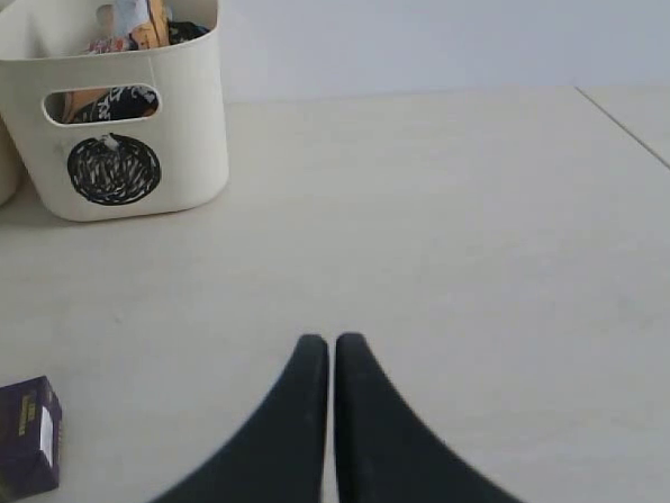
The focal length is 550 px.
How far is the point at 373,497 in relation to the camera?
63 mm

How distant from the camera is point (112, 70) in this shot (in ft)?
1.25

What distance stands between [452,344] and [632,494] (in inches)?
4.70

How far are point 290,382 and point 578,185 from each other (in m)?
0.47

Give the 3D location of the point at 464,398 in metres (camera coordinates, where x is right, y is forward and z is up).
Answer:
(0.074, 0.320, -0.083)

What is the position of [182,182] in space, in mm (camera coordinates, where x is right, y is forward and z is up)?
(-127, 461, 57)

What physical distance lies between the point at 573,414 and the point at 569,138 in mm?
349

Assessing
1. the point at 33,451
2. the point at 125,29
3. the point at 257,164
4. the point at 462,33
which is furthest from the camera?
the point at 462,33

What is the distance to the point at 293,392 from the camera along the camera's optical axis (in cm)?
9.1

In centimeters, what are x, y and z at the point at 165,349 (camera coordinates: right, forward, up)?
(-10.7, 35.7, -6.2)

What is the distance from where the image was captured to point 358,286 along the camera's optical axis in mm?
398

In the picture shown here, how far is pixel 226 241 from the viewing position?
0.45m

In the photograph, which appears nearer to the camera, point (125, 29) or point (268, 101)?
point (125, 29)

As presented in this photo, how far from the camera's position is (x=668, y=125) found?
590 millimetres

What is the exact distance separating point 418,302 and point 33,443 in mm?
237

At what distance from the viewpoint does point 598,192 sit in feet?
1.60

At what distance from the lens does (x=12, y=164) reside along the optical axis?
49.7 cm

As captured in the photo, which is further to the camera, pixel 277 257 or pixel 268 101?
pixel 268 101

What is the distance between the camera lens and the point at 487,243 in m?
0.43

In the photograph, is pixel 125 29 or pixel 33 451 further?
pixel 125 29

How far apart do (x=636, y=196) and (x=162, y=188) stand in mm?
405

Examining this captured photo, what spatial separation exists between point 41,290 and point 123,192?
98 millimetres

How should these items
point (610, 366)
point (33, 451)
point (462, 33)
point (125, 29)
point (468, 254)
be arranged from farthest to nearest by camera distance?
1. point (462, 33)
2. point (125, 29)
3. point (468, 254)
4. point (610, 366)
5. point (33, 451)
